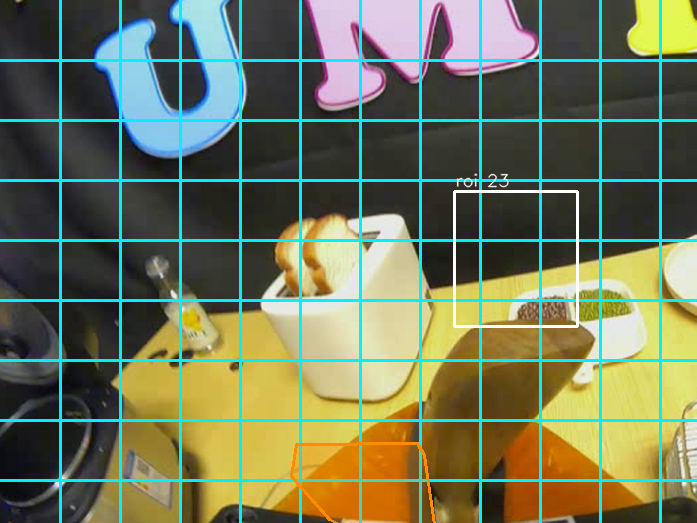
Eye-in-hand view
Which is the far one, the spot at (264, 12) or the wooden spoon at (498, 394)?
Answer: the spot at (264, 12)
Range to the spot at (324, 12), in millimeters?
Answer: 567 millimetres
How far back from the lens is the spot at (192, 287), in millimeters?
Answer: 888 millimetres
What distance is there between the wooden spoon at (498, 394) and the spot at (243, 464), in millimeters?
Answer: 492 millimetres
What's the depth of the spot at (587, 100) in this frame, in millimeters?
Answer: 559 millimetres
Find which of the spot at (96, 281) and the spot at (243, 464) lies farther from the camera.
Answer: the spot at (96, 281)
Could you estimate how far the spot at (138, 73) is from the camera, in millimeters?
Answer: 683 millimetres
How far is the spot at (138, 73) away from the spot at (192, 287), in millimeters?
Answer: 497 millimetres
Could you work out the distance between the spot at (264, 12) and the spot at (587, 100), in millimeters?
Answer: 551 millimetres
